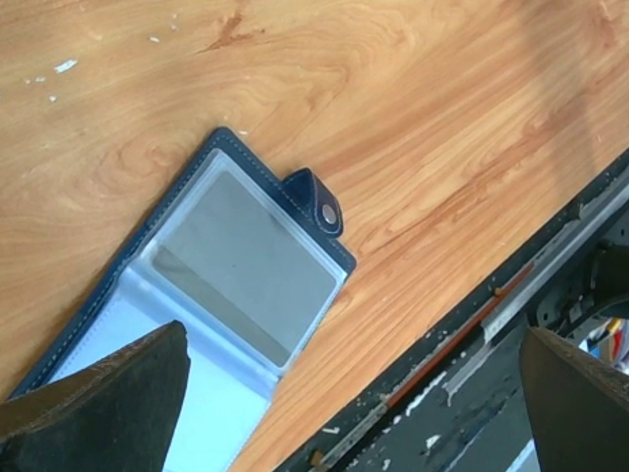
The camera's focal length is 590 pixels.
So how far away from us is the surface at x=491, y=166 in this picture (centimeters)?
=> The camera is 39.6 centimeters from the surface at x=491, y=166.
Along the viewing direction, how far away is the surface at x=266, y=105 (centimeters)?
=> 28.5 centimeters or so.
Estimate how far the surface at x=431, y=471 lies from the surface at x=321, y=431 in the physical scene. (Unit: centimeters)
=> I'd say 10.3 centimeters.
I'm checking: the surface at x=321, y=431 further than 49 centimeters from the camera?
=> no
